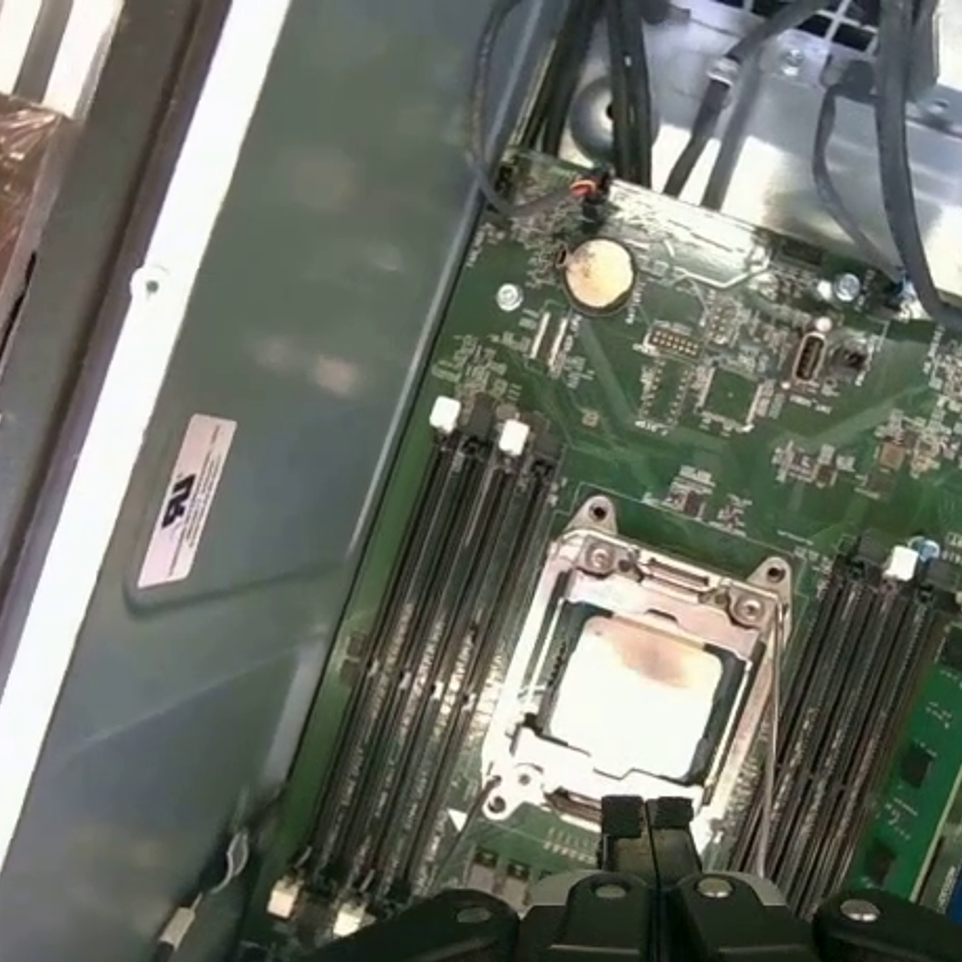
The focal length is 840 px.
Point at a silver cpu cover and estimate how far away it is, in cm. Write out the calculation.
Position in the image: (646, 654)
Opposite edges: (592, 823), (679, 560)
Apparent size = sqrt((679 - 592)^2 + (823 - 560)^2) = 277 px
True size ≈ 8.3 cm
Depth = focal length * true size / apparent size = 840 * 8.3 / 277 = 25.2 cm
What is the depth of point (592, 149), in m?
0.263
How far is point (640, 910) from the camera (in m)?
0.106
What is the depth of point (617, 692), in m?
0.242
